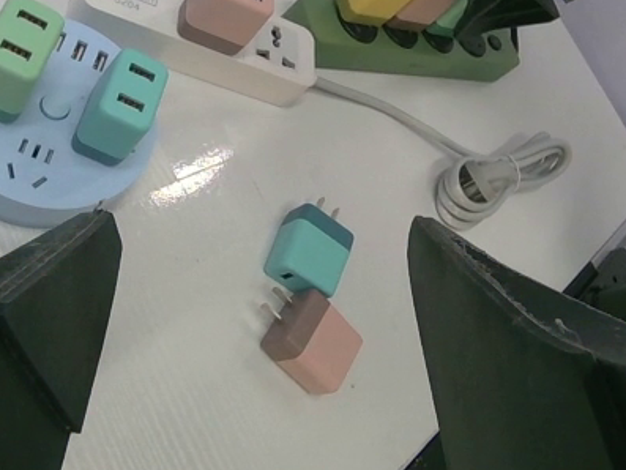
Relative to the end effector, the teal plug at (311, 248) falls on the right.
